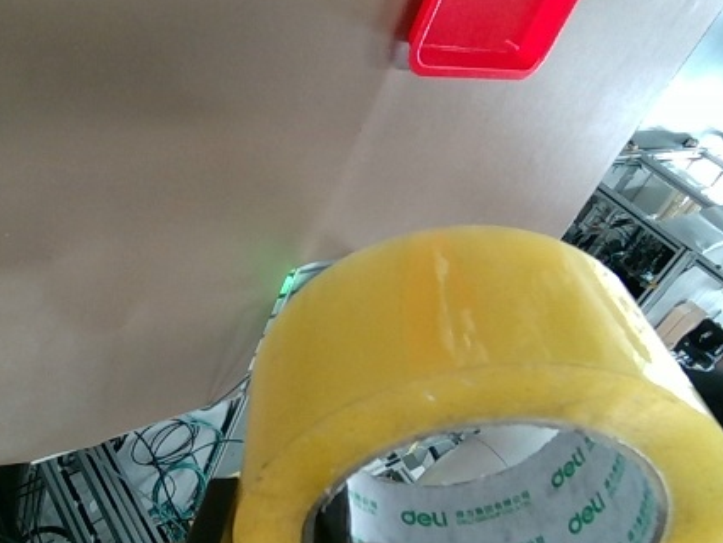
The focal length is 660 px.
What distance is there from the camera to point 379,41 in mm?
714

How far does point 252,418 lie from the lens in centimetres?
14.1

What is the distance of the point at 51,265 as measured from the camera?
24.80 inches

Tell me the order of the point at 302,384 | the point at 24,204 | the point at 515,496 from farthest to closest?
the point at 24,204 → the point at 515,496 → the point at 302,384

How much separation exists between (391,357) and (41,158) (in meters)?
0.519

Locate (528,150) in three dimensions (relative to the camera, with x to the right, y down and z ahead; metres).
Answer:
(0.279, -0.204, 1.121)

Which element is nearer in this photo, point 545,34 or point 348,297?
point 348,297

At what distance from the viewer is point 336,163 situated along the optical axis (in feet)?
2.659

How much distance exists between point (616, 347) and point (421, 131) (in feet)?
2.577

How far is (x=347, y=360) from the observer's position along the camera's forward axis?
12.3 cm

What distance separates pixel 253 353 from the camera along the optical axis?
995 mm

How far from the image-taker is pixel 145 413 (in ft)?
3.010

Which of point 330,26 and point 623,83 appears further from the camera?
point 623,83

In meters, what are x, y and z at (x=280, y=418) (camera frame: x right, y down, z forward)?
(-0.016, 0.028, 0.127)

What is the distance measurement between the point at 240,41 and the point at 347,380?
54.1 cm

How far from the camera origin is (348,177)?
0.846 meters

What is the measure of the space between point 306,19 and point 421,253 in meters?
0.551

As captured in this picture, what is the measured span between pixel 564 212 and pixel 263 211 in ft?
2.785

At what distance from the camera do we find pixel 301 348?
0.135 m

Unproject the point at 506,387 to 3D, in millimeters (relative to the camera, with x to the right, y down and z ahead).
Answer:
(25, 20, 115)

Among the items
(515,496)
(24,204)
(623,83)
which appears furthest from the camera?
(623,83)

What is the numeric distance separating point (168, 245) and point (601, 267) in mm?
626

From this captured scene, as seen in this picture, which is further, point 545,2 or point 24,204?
point 545,2
